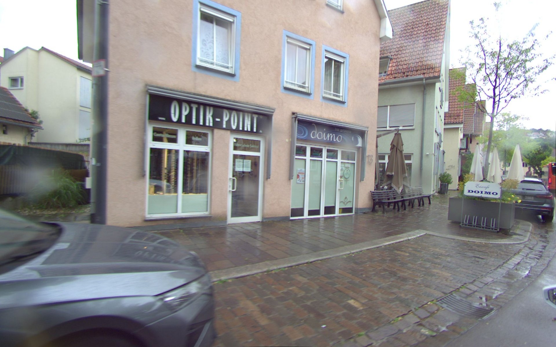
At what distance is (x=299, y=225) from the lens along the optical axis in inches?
296

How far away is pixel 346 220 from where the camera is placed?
995 cm

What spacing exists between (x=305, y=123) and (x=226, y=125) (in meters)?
2.59

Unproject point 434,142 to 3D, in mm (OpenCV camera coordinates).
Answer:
(8894, -1855, 16453)

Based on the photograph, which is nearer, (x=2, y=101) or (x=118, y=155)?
(x=118, y=155)

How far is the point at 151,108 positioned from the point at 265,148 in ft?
9.65

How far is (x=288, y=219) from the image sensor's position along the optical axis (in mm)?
8190

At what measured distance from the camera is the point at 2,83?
24.6 m

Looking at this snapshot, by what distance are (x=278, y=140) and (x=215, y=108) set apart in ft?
6.47

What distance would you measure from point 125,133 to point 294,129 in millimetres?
4347

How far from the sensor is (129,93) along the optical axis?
5.81 meters

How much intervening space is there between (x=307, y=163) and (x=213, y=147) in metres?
3.15

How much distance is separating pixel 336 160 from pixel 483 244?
4.75 m

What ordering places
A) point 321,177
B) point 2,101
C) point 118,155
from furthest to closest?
point 2,101
point 321,177
point 118,155

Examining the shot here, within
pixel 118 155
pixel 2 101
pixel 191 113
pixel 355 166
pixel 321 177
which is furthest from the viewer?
pixel 2 101

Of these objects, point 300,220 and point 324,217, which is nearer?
point 300,220

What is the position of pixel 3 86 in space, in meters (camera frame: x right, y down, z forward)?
(-22.00, -6.79, 22.62)

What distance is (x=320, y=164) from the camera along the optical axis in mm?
9151

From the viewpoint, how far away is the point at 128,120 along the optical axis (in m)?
5.83

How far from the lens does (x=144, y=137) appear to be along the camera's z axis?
6010 millimetres

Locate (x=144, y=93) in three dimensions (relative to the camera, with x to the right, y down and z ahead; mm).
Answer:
(-2776, -1624, 5856)

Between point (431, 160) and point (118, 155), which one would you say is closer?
point (118, 155)

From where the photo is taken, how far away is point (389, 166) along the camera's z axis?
1173 centimetres
